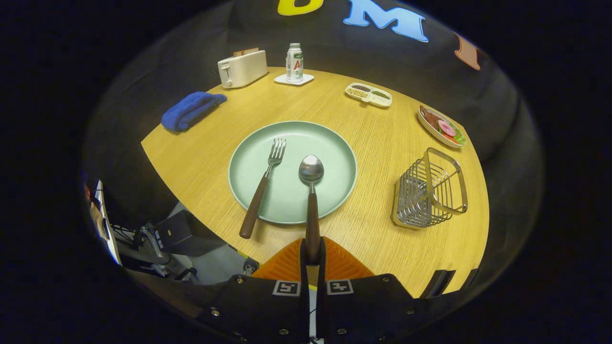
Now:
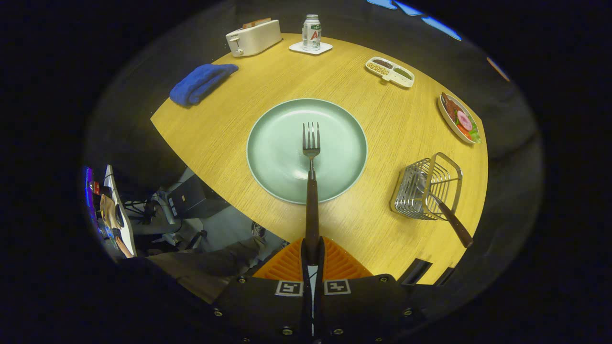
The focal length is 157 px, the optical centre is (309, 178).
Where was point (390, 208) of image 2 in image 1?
[393, 222]
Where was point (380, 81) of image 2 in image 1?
[360, 105]
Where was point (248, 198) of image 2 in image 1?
[230, 223]
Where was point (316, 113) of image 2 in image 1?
[301, 135]
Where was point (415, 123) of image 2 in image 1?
[400, 138]
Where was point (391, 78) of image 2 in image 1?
[370, 99]
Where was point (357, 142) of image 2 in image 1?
[345, 158]
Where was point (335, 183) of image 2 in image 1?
[328, 199]
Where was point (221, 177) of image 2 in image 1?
[202, 201]
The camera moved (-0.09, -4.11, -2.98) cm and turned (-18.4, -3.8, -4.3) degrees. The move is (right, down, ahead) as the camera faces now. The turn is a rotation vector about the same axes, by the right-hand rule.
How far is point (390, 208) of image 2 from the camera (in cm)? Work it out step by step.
Same point in image 1: (393, 222)
Lens distortion: too large to triangulate
Depth by eye ≈ 25.4 cm
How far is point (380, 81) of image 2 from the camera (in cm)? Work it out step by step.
Same point in image 1: (360, 105)
Lens distortion: too large to triangulate
Depth by eye ≈ 32.3 cm
